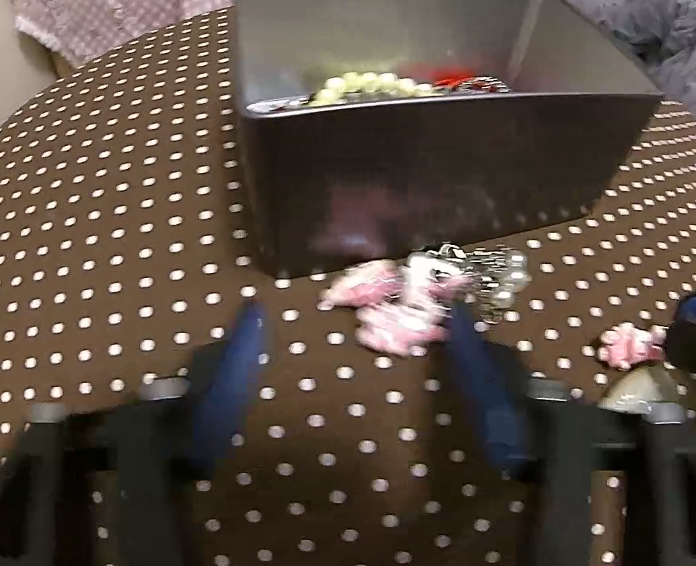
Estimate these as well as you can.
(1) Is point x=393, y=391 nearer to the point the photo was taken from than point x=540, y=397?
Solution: nope
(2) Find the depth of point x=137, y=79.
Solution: approximately 189 mm
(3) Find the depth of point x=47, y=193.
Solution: approximately 147 mm
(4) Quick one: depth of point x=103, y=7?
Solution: approximately 636 mm
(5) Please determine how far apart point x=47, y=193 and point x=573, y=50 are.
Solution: approximately 244 mm
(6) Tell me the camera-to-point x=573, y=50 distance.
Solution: approximately 142 mm
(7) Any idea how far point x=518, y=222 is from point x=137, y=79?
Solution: approximately 207 mm
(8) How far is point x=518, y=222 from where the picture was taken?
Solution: approximately 146 mm
